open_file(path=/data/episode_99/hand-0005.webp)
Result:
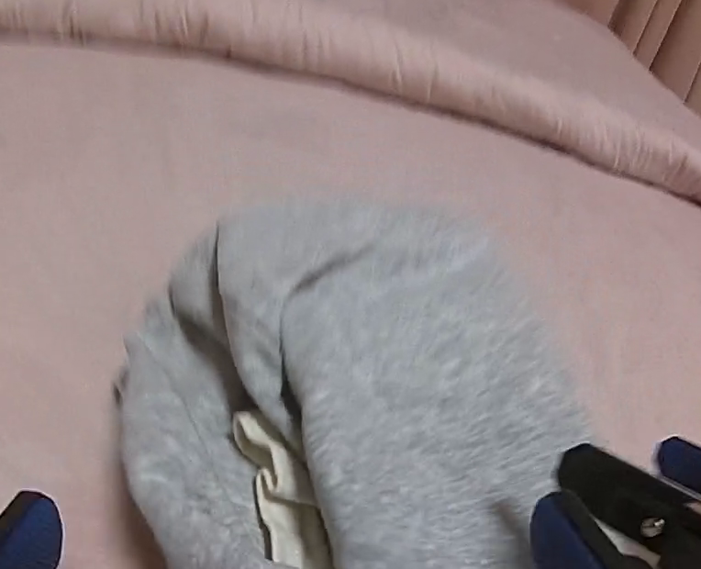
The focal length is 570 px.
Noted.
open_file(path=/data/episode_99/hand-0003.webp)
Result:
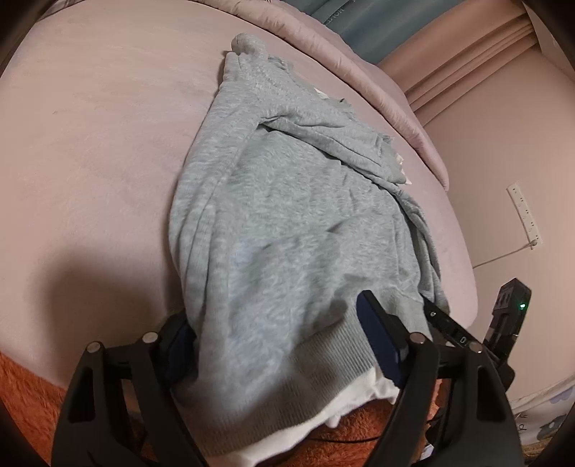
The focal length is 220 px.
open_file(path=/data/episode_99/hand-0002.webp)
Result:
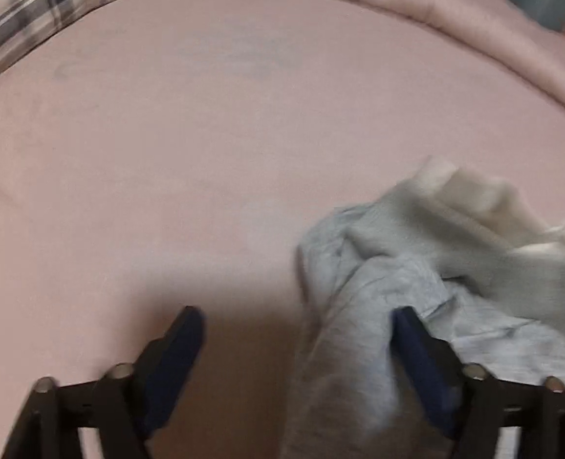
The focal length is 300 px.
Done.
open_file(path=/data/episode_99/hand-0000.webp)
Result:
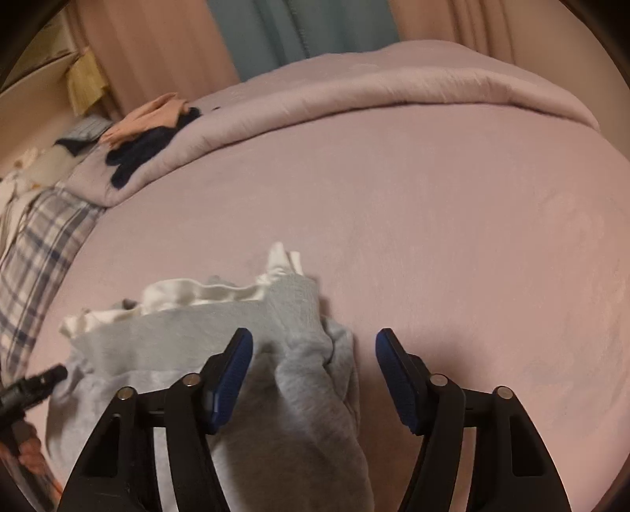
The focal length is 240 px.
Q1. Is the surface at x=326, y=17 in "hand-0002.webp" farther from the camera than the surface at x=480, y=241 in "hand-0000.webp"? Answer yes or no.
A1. yes

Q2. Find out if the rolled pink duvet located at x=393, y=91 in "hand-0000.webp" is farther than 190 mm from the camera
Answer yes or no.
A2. yes

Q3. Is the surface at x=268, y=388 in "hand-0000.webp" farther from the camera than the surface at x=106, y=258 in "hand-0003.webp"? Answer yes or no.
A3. yes

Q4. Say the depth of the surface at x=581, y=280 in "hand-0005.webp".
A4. approximately 440 mm

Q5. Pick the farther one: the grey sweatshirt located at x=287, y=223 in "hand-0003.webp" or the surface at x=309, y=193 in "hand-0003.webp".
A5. the surface at x=309, y=193 in "hand-0003.webp"

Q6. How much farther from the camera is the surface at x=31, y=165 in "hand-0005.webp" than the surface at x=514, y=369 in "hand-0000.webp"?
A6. 241 mm

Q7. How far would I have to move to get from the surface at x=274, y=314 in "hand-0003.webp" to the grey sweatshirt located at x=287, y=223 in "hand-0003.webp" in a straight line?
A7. approximately 68 mm

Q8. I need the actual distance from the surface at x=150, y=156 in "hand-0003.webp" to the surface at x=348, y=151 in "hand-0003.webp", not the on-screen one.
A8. approximately 208 mm

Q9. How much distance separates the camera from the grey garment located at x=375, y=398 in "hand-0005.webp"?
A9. approximately 183 mm

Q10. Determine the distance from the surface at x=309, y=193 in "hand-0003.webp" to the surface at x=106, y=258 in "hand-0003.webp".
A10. approximately 158 mm

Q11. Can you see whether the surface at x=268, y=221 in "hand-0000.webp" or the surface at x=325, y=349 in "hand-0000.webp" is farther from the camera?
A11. the surface at x=268, y=221 in "hand-0000.webp"

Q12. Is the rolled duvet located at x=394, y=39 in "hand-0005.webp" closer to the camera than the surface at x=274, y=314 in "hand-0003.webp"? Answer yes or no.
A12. no

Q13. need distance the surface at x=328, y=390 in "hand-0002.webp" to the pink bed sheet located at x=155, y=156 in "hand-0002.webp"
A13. approximately 162 mm

